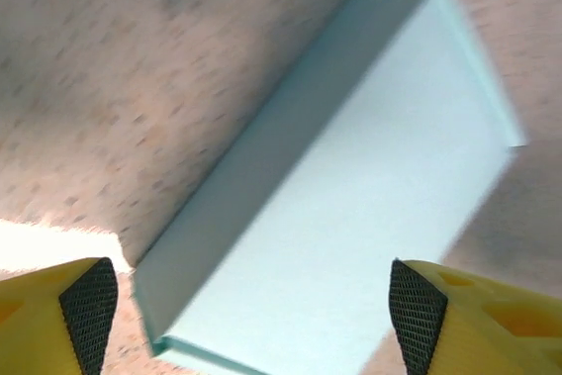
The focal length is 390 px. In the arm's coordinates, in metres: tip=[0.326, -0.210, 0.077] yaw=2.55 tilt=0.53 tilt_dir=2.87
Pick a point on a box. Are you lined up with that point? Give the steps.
Box: at (346, 187)
Going straight down, the gripper lands at: (169, 178)
Error right in the picture ≈ 0.052 m
Error up in the picture ≈ 0.001 m
Picture right, in the arm's axes = (cos(yaw), sin(yaw)) = (cos(2.55), sin(2.55)) = (-0.830, 0.558)
Picture up, in the arm's axes = (-sin(yaw), cos(yaw)) = (-0.558, -0.830)
Move = error right × picture right + error up × picture up = 0.052 × (-0.830, 0.558) + 0.001 × (-0.558, -0.830) = (-0.044, 0.028) m
Goal = tip + move = (0.326, -0.210) + (-0.044, 0.028) = (0.282, -0.182) m
Length of the move = √((-0.044)² + 0.028²) = 0.052 m
Lined up (within 0.02 m)? 0.052 ≥ 0.02, so no
